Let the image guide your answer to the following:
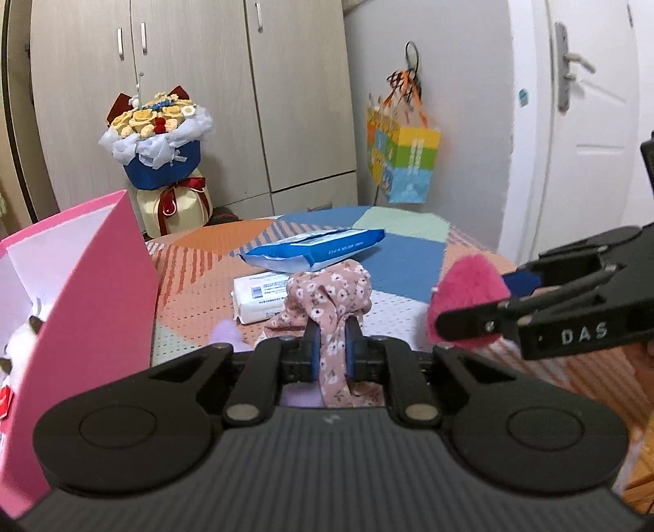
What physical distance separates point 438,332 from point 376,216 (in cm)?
28.2

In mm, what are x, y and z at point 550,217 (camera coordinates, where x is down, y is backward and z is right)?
(-91, -637, 568)

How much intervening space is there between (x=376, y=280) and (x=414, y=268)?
0.045m

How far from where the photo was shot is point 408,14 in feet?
2.014

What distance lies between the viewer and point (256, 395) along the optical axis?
67 millimetres

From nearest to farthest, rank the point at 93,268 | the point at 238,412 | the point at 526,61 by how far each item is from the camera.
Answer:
the point at 238,412 → the point at 93,268 → the point at 526,61

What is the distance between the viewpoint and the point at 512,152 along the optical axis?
51.0cm

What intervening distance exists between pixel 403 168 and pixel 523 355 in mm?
637

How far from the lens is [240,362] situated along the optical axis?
0.090 m

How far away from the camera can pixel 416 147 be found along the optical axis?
654mm

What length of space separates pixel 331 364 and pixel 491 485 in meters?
0.095

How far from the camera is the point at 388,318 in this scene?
241mm

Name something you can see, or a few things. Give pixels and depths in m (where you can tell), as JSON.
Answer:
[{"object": "pink floral cloth", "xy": [331, 291], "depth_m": 0.148}, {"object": "magenta plush", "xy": [466, 287], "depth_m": 0.171}, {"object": "white plush toy", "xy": [21, 340]}, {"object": "open pink box", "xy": [90, 287], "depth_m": 0.139}]

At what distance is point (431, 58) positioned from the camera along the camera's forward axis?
2.014 ft

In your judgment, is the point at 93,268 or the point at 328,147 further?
the point at 328,147

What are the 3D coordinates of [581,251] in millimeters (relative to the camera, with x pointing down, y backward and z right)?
(-1, -148, 162)

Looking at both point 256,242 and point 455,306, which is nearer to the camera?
point 455,306

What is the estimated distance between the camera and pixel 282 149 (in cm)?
94.8
